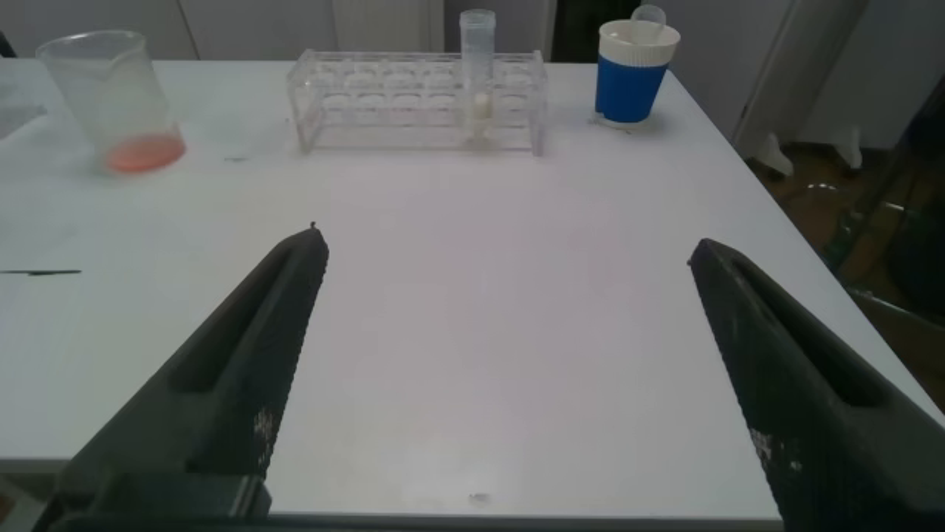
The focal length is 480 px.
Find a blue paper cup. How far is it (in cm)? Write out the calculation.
Location: (631, 64)
Opposite edges: (598, 72), (663, 76)
Size in pixels = sqrt((663 - 598)^2 + (76 - 72)^2) = 65 px
Real size: about 6.4 cm
Depth = focal length * real size / size in pixels = 480 * 6.4 / 65 = 47.3 cm
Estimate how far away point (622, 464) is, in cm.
24.9
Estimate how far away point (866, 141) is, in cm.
175.0
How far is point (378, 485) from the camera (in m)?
0.241
